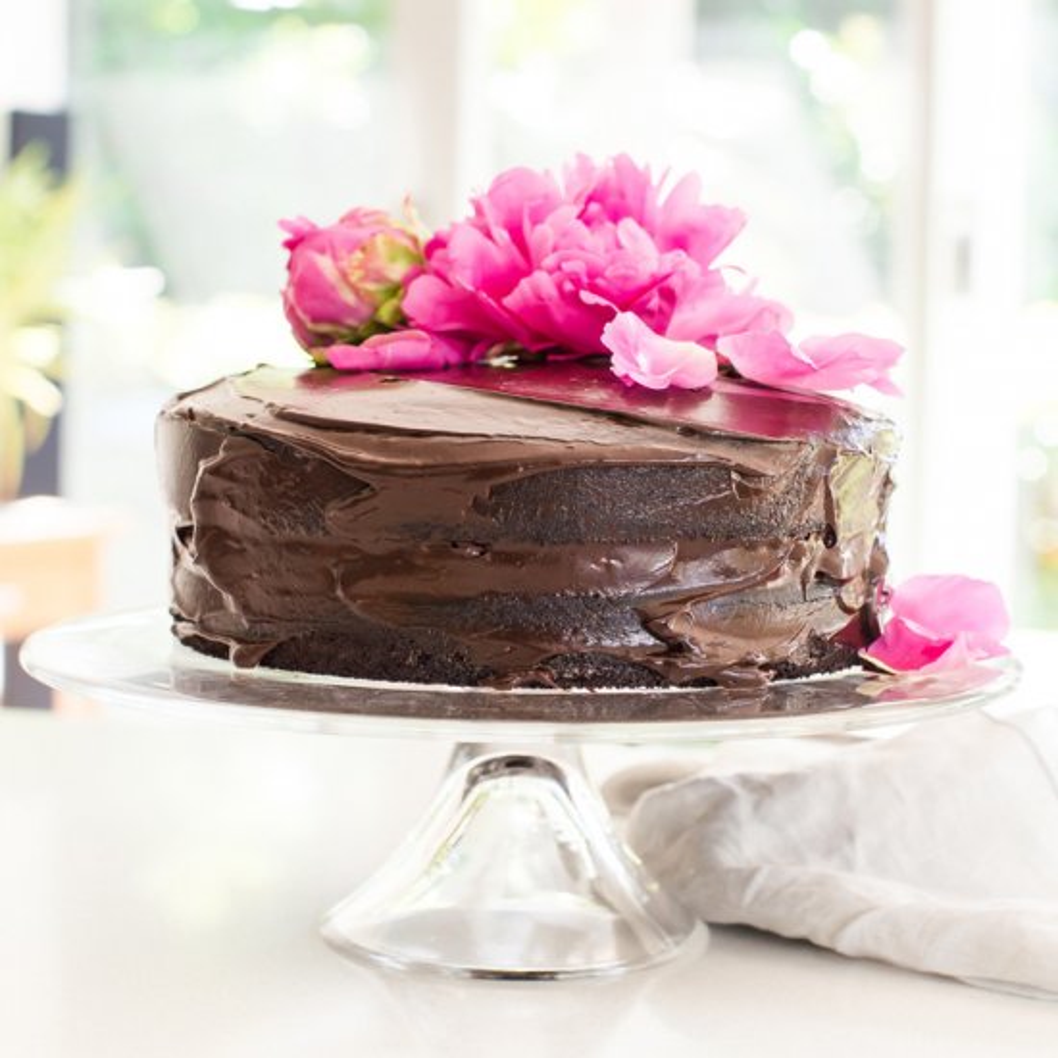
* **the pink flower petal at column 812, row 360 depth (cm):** 96
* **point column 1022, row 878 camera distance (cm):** 96
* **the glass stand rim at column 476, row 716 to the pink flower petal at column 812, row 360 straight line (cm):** 19
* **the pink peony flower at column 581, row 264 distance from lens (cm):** 95
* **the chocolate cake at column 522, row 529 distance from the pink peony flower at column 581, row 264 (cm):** 10
